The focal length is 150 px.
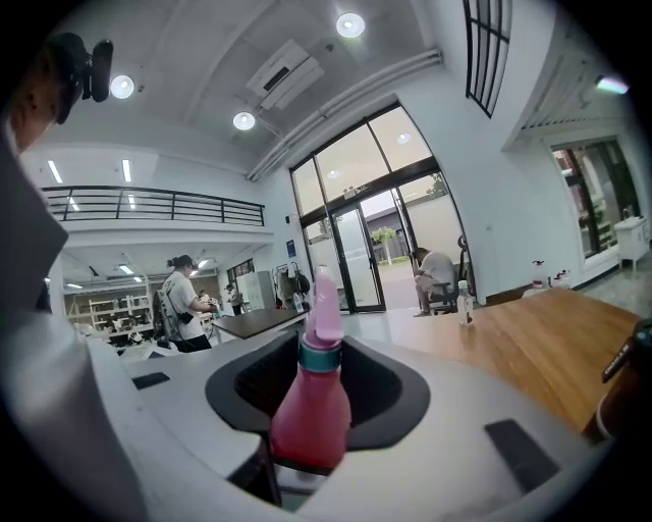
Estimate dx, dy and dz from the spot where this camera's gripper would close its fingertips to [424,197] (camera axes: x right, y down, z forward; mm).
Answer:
(1926, -1203, 2341)

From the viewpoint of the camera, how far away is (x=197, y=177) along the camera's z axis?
2640 millimetres

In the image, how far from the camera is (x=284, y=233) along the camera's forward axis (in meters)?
3.725

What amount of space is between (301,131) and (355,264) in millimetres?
3343

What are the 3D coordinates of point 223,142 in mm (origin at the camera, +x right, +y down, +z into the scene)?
(-2458, -2929, 2914)

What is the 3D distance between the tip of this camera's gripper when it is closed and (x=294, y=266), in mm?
3536

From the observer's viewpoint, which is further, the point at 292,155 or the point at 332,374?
the point at 292,155

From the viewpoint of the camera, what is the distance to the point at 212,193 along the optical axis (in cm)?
290.1

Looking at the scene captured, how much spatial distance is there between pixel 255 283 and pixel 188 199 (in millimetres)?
2507

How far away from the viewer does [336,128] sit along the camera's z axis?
2.926m

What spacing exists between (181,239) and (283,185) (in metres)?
2.639

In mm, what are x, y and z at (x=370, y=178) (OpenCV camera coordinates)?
(1010, -1657, 2899)

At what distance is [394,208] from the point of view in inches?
111.78

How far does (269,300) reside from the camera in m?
3.783

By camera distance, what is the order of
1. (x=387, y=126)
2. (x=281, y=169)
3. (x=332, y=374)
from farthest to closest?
1. (x=281, y=169)
2. (x=387, y=126)
3. (x=332, y=374)

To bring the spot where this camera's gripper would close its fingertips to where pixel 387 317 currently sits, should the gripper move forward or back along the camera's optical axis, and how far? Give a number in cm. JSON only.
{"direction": "forward", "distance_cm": 256.5}

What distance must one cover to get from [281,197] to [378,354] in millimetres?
4111

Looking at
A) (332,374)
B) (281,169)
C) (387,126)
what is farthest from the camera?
(281,169)

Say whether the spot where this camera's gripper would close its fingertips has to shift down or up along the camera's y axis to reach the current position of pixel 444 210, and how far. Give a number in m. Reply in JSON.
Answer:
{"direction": "up", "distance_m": 0.926}

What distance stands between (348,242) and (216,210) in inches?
122.23

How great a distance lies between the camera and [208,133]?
8.110ft

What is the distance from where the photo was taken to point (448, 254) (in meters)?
2.300

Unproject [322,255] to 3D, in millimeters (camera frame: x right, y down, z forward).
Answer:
(20, -84, 3768)

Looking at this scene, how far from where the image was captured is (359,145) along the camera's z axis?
2928 mm

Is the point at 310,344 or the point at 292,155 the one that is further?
the point at 292,155

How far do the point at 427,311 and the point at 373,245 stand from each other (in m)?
1.682

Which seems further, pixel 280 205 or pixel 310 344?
pixel 280 205
